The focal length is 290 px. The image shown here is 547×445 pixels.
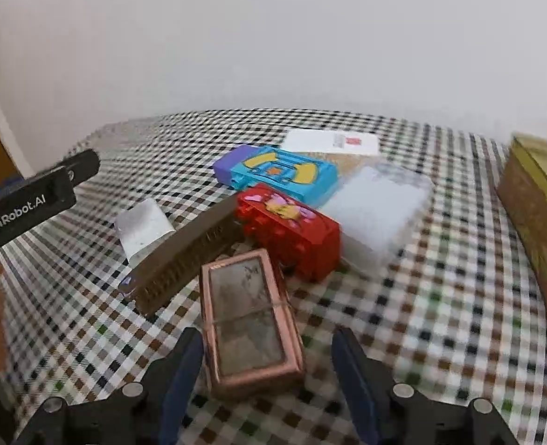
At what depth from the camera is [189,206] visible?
0.860 ft

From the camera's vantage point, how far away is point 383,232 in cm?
19.0

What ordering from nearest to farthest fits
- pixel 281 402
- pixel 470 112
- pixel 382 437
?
pixel 382 437 → pixel 281 402 → pixel 470 112

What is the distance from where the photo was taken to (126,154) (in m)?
0.414

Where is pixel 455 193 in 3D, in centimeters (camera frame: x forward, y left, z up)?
(21.9, -16.3, 3.1)

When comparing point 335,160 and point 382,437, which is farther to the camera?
point 335,160

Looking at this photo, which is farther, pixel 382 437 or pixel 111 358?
pixel 111 358

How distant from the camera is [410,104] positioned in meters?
0.314

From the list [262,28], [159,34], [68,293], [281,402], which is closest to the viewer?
[281,402]

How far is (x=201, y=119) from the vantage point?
45.3 cm

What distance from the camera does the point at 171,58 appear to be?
443mm

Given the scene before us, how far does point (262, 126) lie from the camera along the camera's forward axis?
37.6 centimetres

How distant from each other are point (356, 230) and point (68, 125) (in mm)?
946

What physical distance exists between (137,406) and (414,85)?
0.385 metres

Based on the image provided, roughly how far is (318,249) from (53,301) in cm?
24.0

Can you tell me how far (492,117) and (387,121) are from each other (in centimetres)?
14.2

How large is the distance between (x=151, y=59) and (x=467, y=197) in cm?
56.1

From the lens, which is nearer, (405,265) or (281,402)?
(281,402)

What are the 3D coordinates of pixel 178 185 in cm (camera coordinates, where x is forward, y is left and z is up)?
(29.5, 10.1, 4.1)

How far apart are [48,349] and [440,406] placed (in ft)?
0.856

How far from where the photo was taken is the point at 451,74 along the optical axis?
0.837ft

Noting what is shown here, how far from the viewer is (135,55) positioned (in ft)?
1.525

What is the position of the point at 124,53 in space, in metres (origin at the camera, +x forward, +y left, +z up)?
(0.470, 0.308, 0.370)
